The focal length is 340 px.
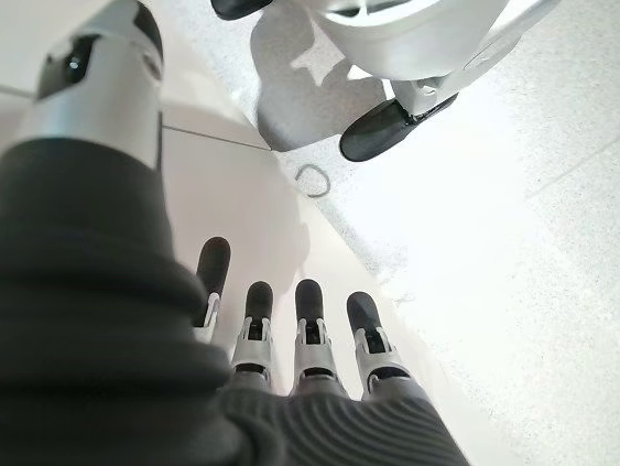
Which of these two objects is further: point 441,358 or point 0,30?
point 441,358

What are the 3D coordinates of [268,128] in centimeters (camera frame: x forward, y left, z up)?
(60.9, 7.5, 18.7)

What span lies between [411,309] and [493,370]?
0.544 feet

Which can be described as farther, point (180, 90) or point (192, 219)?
point (180, 90)

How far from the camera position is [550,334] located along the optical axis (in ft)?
2.054

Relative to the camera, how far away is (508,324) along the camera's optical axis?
631 millimetres

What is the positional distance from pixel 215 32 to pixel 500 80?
45.9 cm

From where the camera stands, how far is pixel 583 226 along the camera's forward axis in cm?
58.8

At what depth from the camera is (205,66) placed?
0.461 m

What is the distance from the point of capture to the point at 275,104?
1.965 ft

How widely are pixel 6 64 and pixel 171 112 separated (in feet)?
0.404

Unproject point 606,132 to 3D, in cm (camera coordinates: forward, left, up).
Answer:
(56.0, -41.9, 14.5)

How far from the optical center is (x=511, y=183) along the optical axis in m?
0.586

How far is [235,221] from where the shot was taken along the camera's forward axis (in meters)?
0.214

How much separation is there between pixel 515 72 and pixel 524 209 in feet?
0.675

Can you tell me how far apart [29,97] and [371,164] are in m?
0.530

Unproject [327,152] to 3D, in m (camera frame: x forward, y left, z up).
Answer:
(0.606, -0.029, 0.140)

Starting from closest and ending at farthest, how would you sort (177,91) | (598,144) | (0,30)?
1. (0,30)
2. (177,91)
3. (598,144)

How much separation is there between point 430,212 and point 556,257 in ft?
0.639

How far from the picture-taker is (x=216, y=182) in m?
0.232

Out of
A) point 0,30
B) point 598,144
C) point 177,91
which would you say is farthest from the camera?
point 598,144

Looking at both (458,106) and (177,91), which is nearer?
(177,91)

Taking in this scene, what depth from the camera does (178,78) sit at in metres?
0.311
